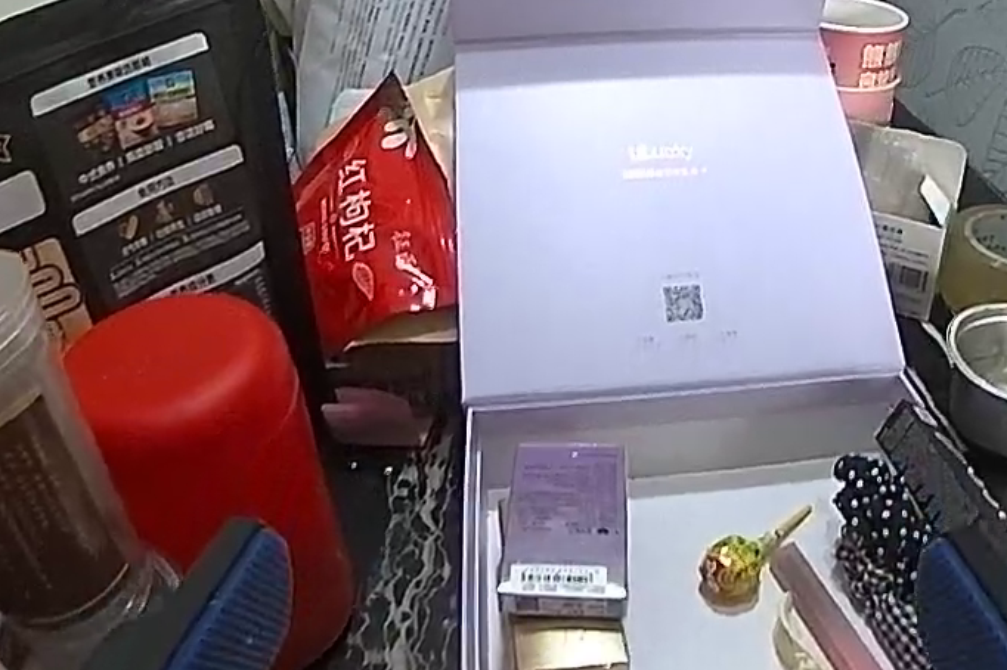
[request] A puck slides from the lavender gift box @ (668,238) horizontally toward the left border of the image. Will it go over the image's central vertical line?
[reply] Yes
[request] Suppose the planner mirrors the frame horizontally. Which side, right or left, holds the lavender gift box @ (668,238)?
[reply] Left
